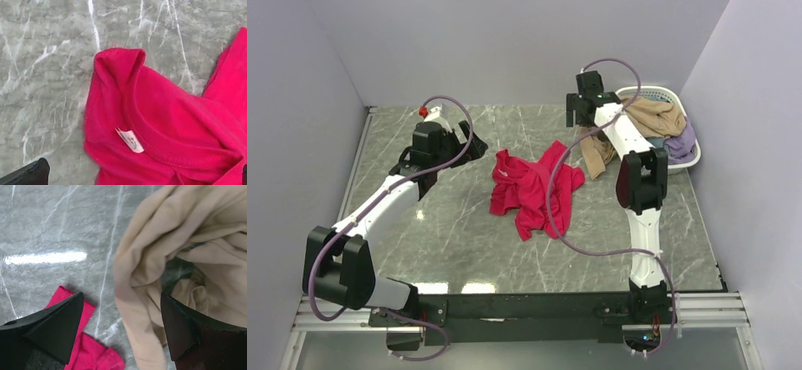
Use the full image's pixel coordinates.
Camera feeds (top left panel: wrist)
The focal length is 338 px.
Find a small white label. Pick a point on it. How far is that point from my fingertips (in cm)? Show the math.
Where the fingertips would meet: pixel (143, 170), depth ≈ 14.9 cm
Small white label: pixel (130, 140), depth ≈ 31.4 cm
Forward = object depth − fingertip depth = 31.4 − 14.9 = 16.5 cm
Right of the fingertips ≈ -1.9 cm
Down from the fingertips ≈ -0.8 cm
Distance = √(forward² + right² + down²) = √(16.5² + (-1.9)² + (-0.8)²) = 16.6 cm
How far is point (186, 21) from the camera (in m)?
0.410
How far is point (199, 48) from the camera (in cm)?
41.7
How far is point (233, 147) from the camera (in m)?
0.332
